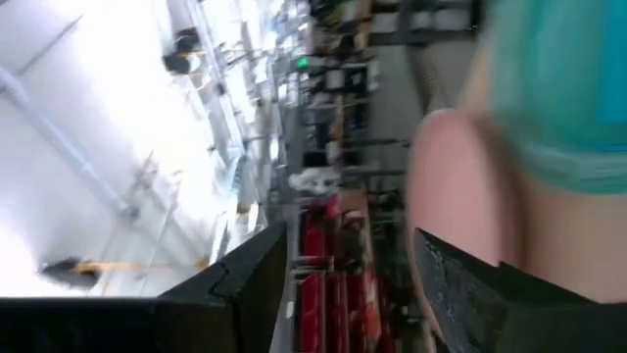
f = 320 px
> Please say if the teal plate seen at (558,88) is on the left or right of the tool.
The side of the gripper that the teal plate seen at (558,88) is on is the right.
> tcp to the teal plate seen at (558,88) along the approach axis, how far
Measured along the approach axis, the fingertips are short of the teal plate seen at (558,88) by 77 millimetres.
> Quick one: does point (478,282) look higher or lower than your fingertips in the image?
In the image, point (478,282) appears lower than the fingertips.
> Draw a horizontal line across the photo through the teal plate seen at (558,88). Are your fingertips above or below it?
In the photo, the fingertips are below the teal plate seen at (558,88).
